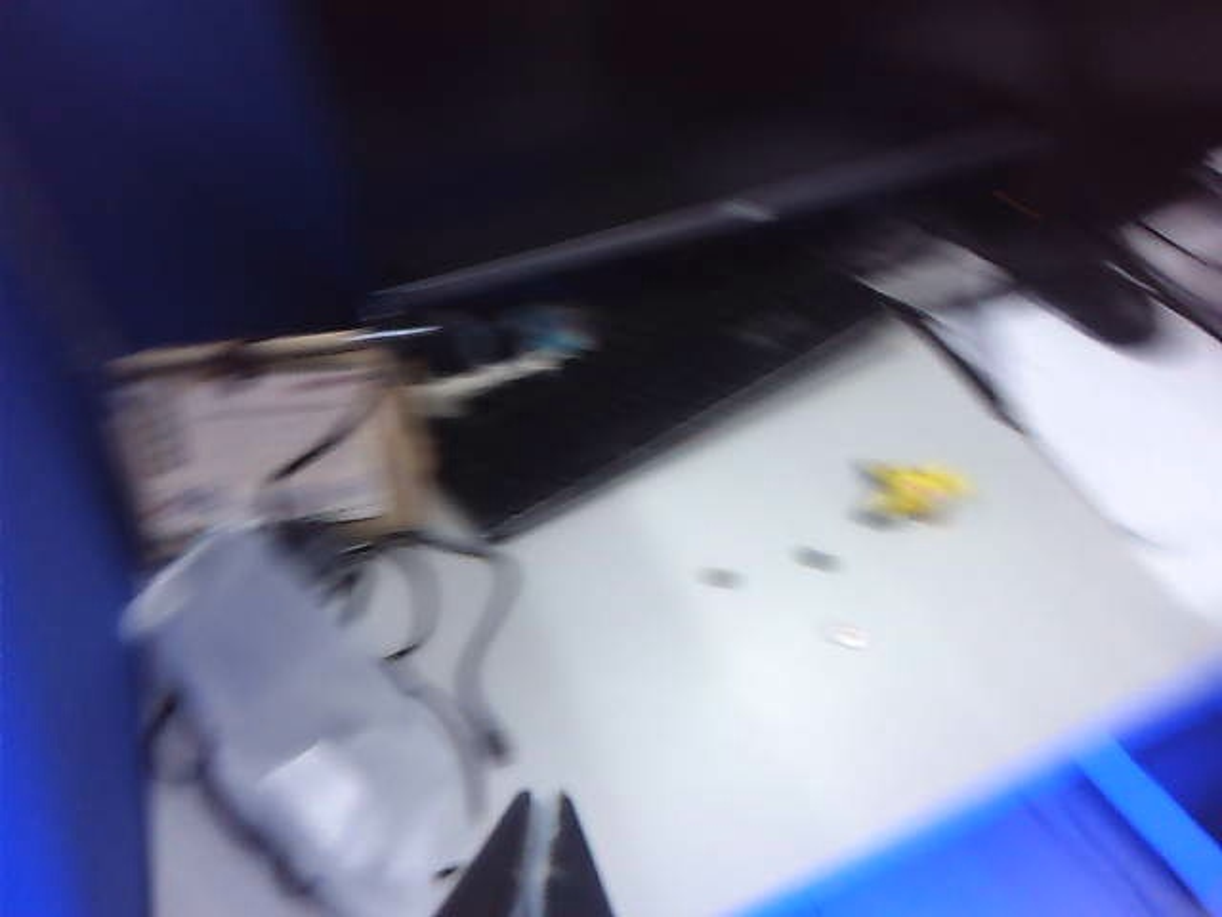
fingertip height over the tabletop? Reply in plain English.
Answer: I'd estimate 376mm.
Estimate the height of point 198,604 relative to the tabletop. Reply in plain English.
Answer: Its height is 44mm.
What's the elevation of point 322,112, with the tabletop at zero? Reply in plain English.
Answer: Its height is 272mm.
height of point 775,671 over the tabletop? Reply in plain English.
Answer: Its height is 0mm.
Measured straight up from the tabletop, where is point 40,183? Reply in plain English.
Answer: It's 257mm up.
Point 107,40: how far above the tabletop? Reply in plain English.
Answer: It's 330mm up.
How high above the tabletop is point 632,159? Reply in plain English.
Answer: It's 198mm up.
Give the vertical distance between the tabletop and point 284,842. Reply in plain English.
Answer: It's 27mm up.
